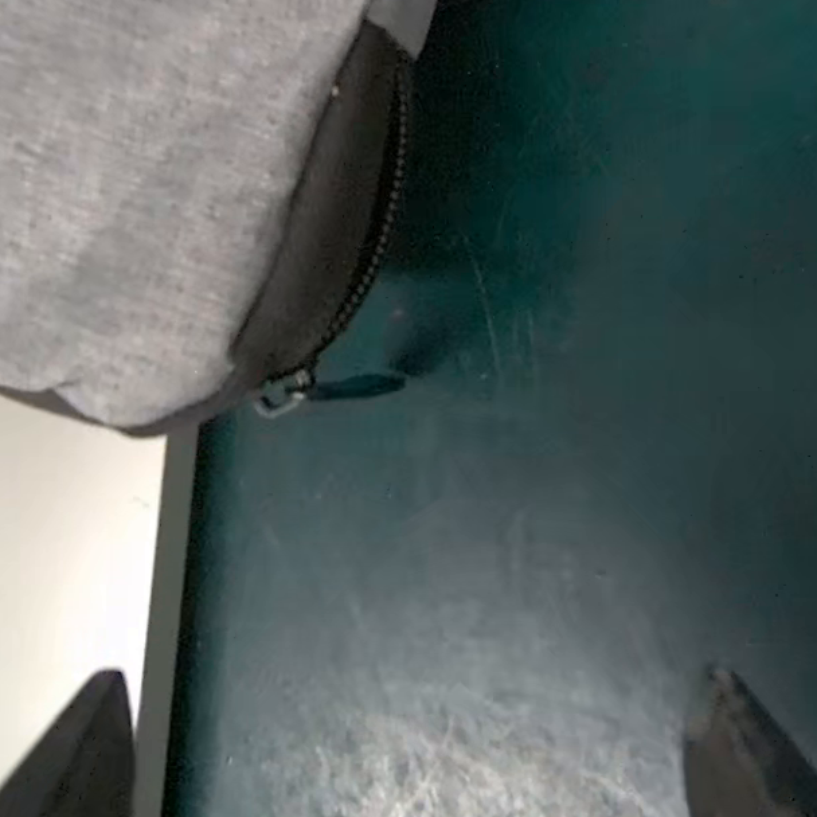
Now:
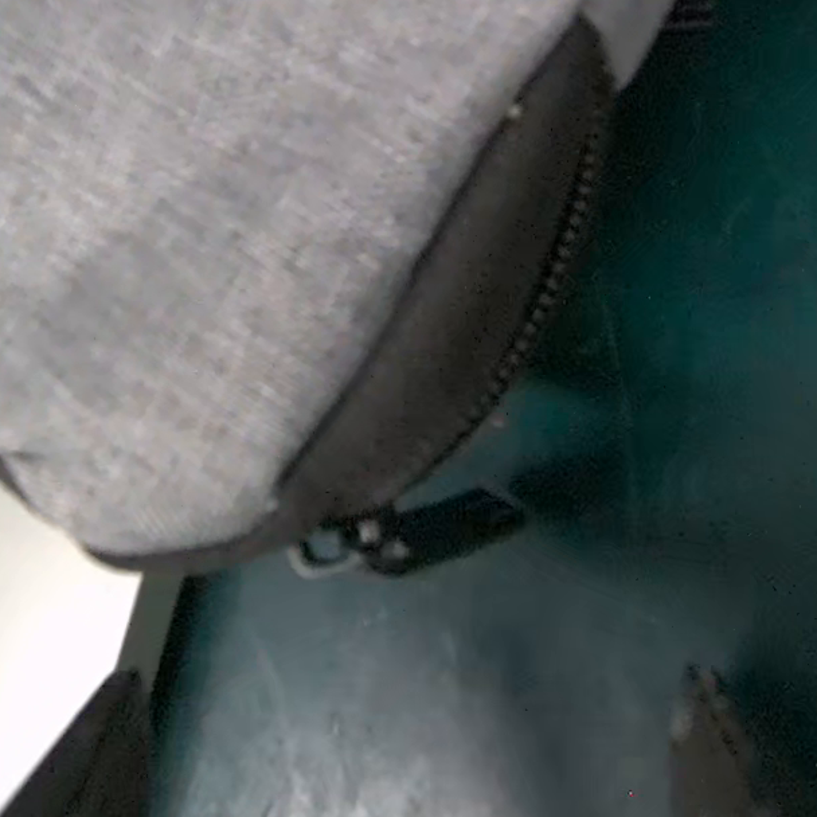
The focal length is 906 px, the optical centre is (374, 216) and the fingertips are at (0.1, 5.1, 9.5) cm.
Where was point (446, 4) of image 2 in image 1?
[280, 35]
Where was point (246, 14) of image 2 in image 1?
[154, 69]
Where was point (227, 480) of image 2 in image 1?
[198, 356]
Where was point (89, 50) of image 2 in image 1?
[58, 116]
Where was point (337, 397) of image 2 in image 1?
[257, 290]
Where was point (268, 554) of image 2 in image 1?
[237, 403]
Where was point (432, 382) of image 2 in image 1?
[316, 269]
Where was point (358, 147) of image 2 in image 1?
[238, 135]
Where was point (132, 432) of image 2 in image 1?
[134, 342]
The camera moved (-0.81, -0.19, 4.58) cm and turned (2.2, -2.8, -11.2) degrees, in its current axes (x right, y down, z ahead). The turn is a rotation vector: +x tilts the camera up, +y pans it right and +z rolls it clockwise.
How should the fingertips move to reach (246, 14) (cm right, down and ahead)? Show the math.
Same point in image 1: (154, 69)
Lens distortion: small
Without the rotation = (154, 69) rotated by (-2.2, 2.8, 11.2) degrees = (230, 71)
Parallax in y = 71 - 14 = 57 px
Pixels from centre = 71 - 216 = -145 px
Depth = (focal length · move down - pixels from centre · move ahead) / parallax = (906 · (-0.19) - (-145) · 4.58) / 57 = (-172.14 - (-664.1)) / 57 = 491.96 / 57 = 8.6 cm
Right of the camera = (x - centre x) · depth / focal length = (246 - 374) · 8.6 / 906 = -1.2 cm
Down from the camera = (y - centre y) · depth / focal length = (14 - 216) · 8.6 / 906 = -1.9 cm
Offset = (right, down, depth) - fingertips = (-1.2, -1.9, 8.6) - (0.1, 5.1, 9.5) = (-1.3, -7.0, -0.9) cm
Between the fingers? no
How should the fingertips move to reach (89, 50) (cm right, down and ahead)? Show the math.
Same point in image 1: (58, 116)
Lens distortion: small, but non-square pixels can throw off triangulation
Depth ≈ 9.7 cm
Right of the camera = (x - centre x) · depth / focal length = (89 - 374) · 9.7 / 906 = -3.1 cm
Down from the camera = (y - centre y) · depth / focal length = (50 - 216) · 9.7 / 906 = -1.8 cm
Offset = (right, down, depth) - fingertips = (-3.1, -1.8, 9.7) - (0.1, 5.1, 9.5) = (-3.2, -6.9, 0.2) cm
Between the fingers? no
